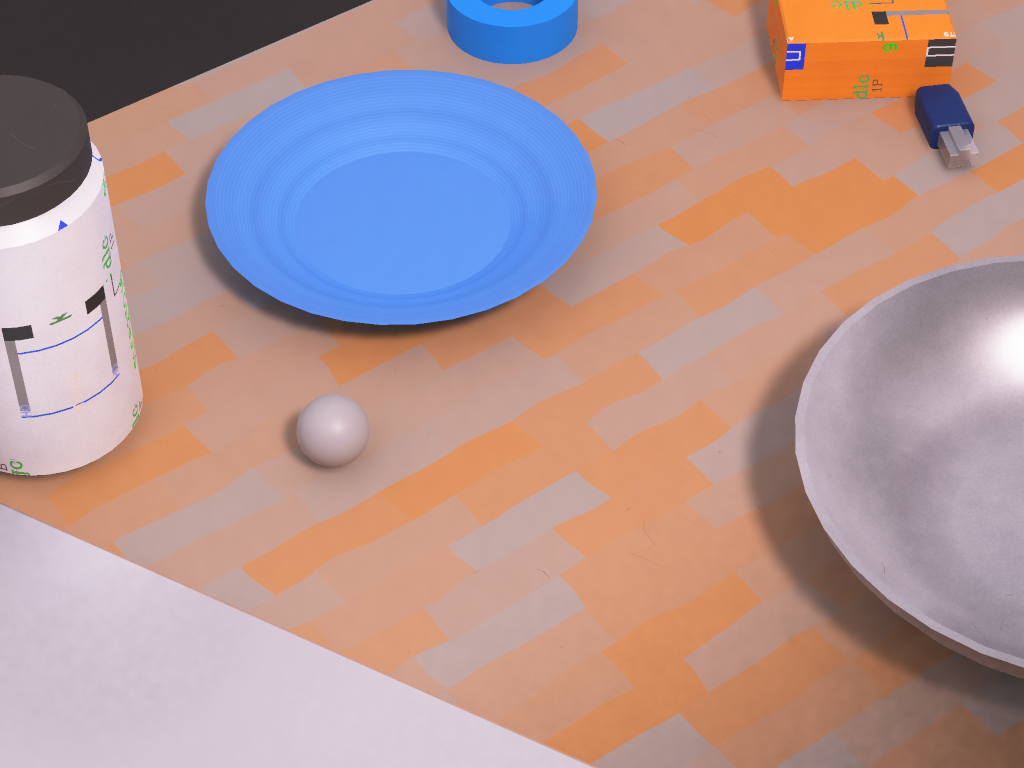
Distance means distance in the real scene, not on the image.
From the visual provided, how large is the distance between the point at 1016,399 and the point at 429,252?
223 mm

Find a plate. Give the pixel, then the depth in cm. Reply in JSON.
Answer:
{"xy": [401, 197], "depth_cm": 87.5}

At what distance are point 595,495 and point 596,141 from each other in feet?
0.623

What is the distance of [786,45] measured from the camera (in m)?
0.903

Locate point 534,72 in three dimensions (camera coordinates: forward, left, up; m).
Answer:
(0.936, -0.009, 0.129)

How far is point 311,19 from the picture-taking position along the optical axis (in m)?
2.188

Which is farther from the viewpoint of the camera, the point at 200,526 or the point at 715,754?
the point at 200,526

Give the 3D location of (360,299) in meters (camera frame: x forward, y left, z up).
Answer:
(0.826, 0.055, 0.031)

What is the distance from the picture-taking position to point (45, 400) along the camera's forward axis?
2.449 feet

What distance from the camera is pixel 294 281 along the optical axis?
2.717 feet

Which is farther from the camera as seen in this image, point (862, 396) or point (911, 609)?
point (862, 396)

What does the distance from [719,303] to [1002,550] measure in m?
0.150

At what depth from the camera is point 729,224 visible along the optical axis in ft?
2.850

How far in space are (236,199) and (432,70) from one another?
0.405 ft

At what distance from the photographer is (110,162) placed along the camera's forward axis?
897 millimetres

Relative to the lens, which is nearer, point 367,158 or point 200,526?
point 200,526

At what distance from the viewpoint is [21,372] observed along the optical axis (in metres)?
0.736

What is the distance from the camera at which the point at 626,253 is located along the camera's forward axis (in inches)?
33.75

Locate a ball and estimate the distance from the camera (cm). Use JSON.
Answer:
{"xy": [333, 430], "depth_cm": 76.3}
